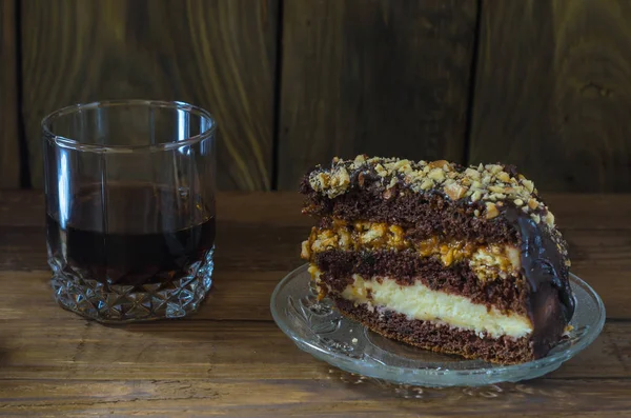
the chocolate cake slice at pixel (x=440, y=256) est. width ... 84mm
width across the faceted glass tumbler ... 76mm
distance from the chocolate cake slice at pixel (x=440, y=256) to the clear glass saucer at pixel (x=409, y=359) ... 47mm
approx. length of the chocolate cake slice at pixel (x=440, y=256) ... 126mm
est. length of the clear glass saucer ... 135mm
